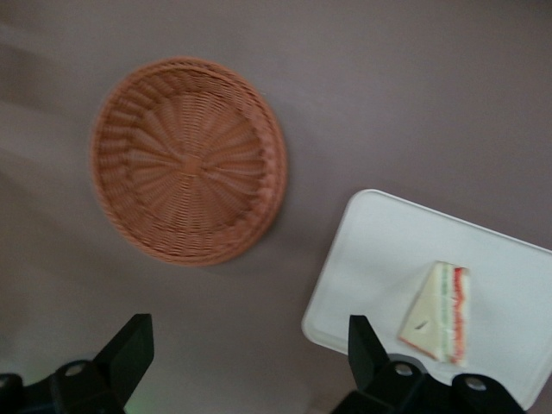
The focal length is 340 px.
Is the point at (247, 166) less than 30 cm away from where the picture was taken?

no

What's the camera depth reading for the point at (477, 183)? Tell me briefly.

Maybe 48.0 cm.

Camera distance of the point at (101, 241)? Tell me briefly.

About 56.8 cm.

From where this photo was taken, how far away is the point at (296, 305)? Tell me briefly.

54.4 cm from the camera.

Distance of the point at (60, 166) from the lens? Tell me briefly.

Looks like 55.4 cm.

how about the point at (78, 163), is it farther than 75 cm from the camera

no

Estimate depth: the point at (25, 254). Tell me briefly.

Its depth is about 58.9 cm.

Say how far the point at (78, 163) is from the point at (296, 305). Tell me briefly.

Approximately 42.7 cm.

